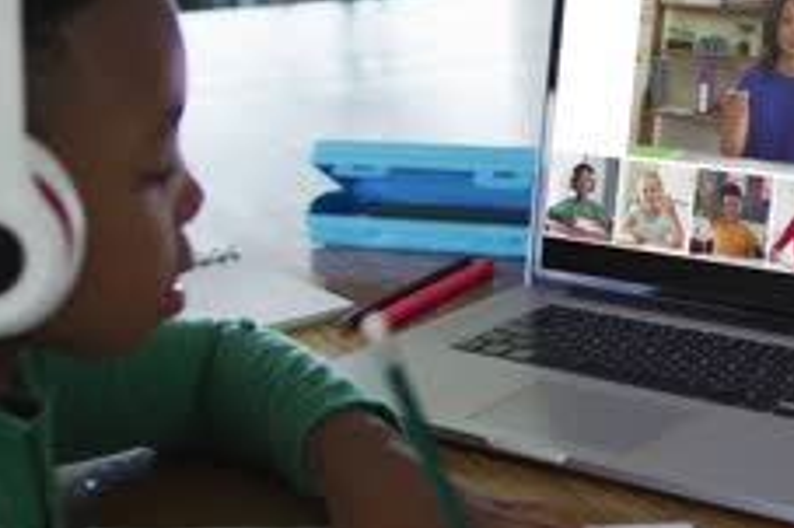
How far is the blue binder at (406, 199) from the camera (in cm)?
126.9
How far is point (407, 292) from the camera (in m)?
1.130
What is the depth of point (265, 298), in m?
1.157
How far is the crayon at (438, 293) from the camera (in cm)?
113.9
